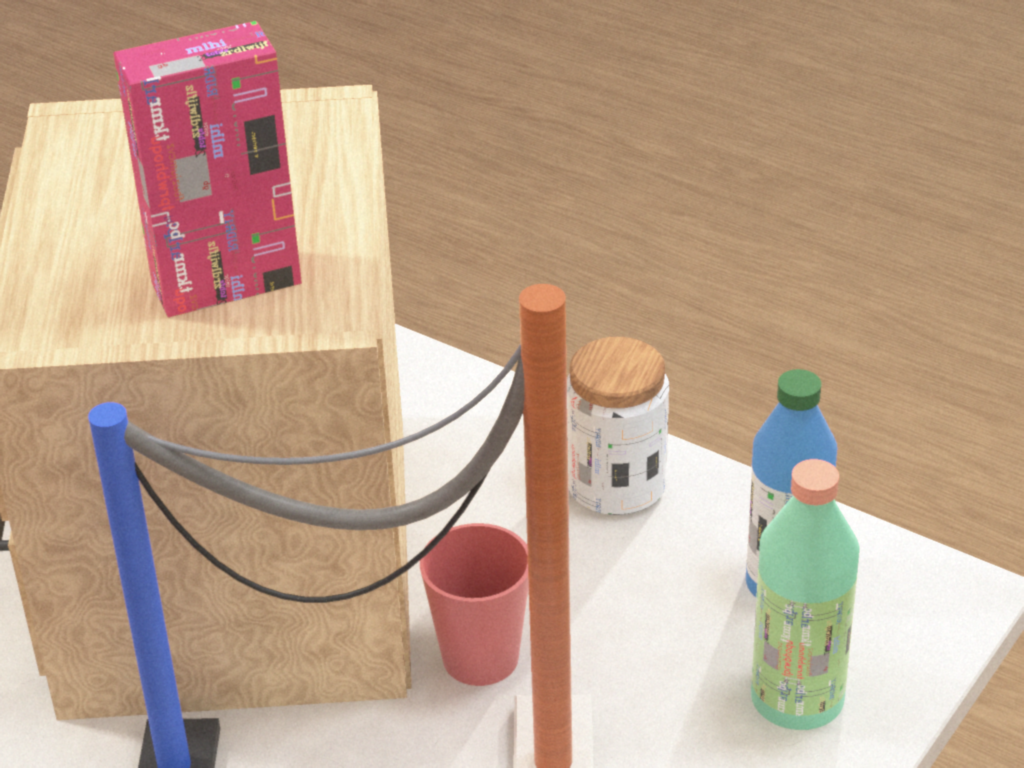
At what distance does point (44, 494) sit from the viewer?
1389 millimetres

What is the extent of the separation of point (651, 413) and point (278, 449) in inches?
13.58

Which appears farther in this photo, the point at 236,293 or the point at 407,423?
the point at 407,423

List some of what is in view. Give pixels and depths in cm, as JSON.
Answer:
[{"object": "box", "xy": [210, 166], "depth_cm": 130.4}, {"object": "bottle", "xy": [805, 604], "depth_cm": 141.9}]

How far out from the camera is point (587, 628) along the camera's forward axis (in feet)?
5.176

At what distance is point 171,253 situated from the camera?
1.331m

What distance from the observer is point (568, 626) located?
1.372 m

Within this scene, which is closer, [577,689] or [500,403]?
[577,689]

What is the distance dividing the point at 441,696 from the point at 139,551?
29.4cm

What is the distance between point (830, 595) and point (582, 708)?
199 millimetres

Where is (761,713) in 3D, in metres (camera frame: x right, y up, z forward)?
(0.174, -0.230, 1.506)

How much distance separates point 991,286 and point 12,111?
1.498 metres

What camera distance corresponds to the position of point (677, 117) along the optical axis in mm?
3240

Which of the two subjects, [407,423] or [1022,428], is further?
[1022,428]

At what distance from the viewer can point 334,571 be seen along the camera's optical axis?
1.447 metres

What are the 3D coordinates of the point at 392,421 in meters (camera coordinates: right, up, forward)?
(-0.081, -0.025, 1.455)

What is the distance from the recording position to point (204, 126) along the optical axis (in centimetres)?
128.6

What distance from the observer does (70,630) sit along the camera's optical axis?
57.76 inches
